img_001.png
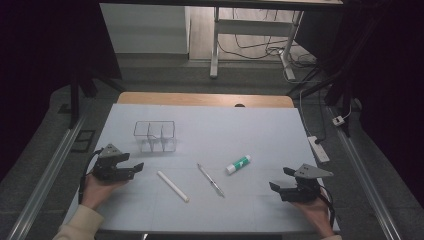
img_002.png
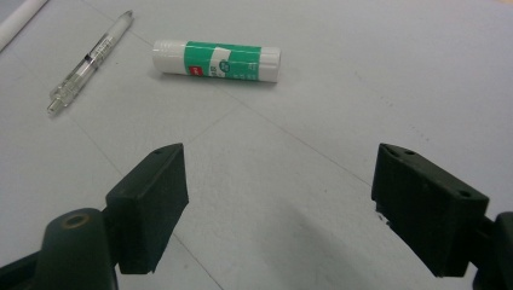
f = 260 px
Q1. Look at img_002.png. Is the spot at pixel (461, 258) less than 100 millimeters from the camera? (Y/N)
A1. Y

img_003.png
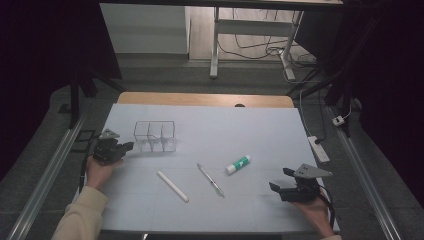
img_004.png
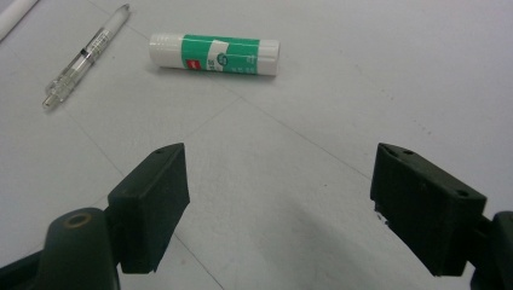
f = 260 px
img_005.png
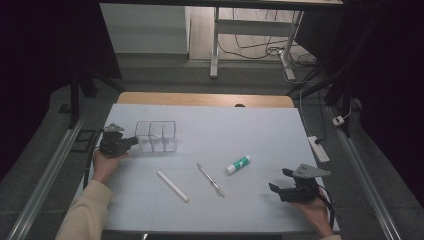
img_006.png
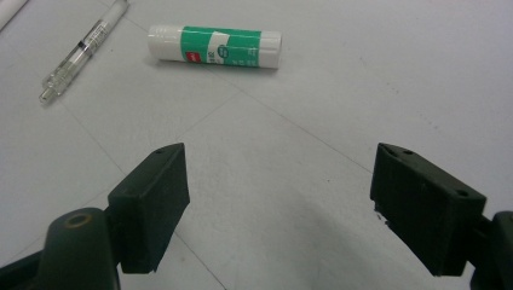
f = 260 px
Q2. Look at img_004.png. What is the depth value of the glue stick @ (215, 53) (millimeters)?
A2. approx. 189 millimeters

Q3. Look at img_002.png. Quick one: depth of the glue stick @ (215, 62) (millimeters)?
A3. approx. 193 millimeters

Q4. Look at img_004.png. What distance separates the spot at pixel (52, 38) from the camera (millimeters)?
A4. approx. 245 millimeters

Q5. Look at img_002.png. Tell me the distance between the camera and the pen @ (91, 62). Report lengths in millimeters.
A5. approx. 215 millimeters

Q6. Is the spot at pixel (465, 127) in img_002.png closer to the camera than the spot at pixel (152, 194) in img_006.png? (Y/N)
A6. N

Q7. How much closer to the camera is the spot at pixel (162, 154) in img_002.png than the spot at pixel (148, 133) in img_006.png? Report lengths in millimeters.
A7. 76 millimeters

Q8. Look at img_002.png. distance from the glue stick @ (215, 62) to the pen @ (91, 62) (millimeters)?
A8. approx. 109 millimeters

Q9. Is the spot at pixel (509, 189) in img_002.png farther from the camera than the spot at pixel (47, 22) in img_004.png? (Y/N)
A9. N

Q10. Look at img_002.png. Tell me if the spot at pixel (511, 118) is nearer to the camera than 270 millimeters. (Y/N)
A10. Y

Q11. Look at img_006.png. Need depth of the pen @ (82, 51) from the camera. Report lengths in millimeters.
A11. approx. 205 millimeters

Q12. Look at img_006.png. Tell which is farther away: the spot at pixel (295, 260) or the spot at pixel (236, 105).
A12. the spot at pixel (236, 105)

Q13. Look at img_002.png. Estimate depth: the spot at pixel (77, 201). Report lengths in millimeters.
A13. approx. 148 millimeters

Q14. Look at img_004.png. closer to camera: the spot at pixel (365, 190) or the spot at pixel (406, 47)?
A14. the spot at pixel (365, 190)

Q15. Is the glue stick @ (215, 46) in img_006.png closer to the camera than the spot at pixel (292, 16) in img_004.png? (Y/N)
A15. Y

